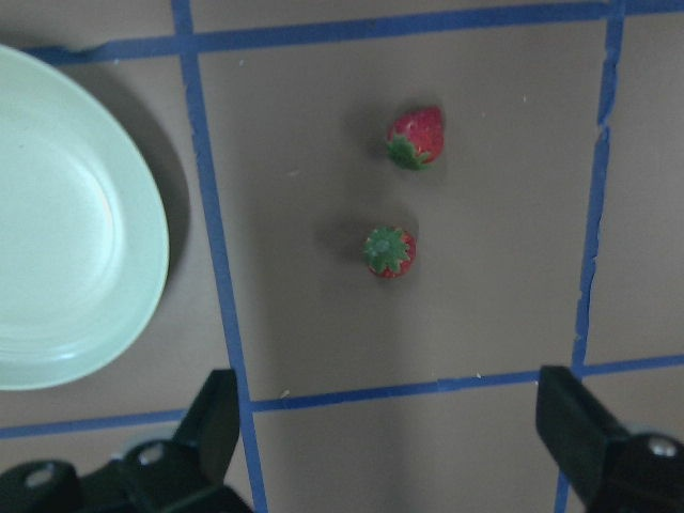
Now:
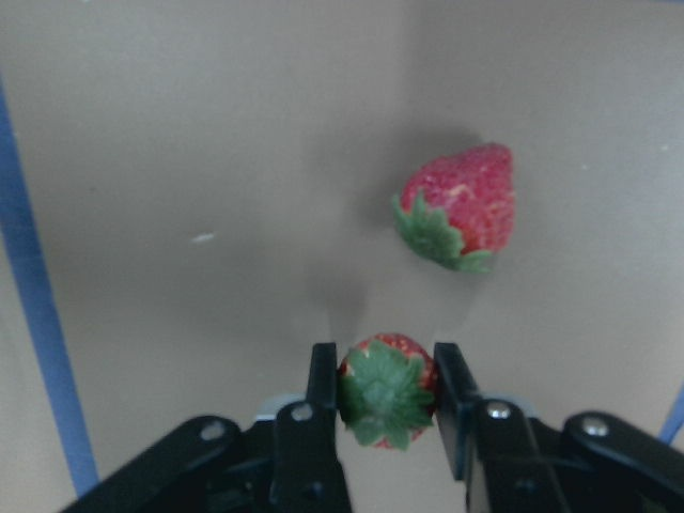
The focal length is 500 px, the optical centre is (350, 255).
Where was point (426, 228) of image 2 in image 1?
[399, 146]
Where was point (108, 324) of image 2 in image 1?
[248, 226]
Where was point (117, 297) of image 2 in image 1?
[252, 210]
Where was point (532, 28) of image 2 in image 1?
[439, 49]
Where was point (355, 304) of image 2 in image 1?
[374, 204]
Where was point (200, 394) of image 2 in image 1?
[296, 267]
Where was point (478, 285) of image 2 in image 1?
[440, 187]
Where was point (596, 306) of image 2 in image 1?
[512, 194]
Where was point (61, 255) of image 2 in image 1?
[226, 189]
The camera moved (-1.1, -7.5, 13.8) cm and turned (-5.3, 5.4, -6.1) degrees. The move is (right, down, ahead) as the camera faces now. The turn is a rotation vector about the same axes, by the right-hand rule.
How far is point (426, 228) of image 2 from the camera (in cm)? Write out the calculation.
In image 1: (399, 146)
Lens distortion: small
Corrected for the turn = (399, 146) rotated by (5.3, -5.4, 6.1) degrees = (366, 101)
Parallax in y = 101 - 228 = -127 px
Pixels from centre = 101 - 255 = -154 px
Depth = (focal length * move down - pixels from centre * move ahead) / parallax = (500 * (-7.5) - (-154) * 13.8) / (-127) = (-3750 - (-2125.2)) / (-127) = -1624.8 / (-127) = 12.8 cm
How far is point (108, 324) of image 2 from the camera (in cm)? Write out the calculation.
In image 1: (248, 226)
Lens distortion: small
Corrected for the turn = (248, 226) rotated by (5.3, -5.4, 6.1) degrees = (203, 164)
Parallax in y = 164 - 324 = -160 px
Pixels from centre = 164 - 255 = -91 px
Depth = (focal length * move down - pixels from centre * move ahead) / parallax = (500 * (-7.5) - (-91) * 13.8) / (-160) = (-3750 - (-1255.8)) / (-160) = -2494.2 / (-160) = 15.6 cm
